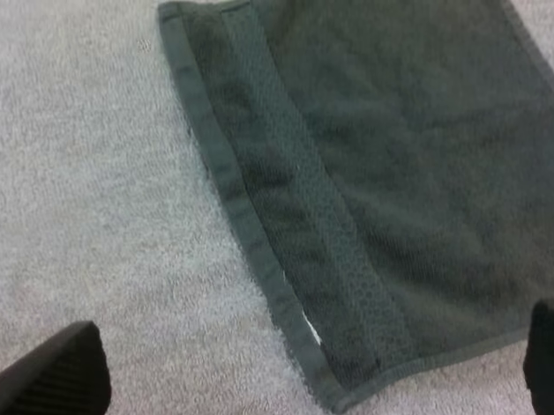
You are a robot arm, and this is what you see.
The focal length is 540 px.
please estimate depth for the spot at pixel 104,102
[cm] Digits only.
30.7
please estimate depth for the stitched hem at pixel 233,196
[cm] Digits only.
30.1
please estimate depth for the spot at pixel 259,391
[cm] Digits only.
26.9
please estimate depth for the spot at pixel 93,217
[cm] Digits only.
28.3
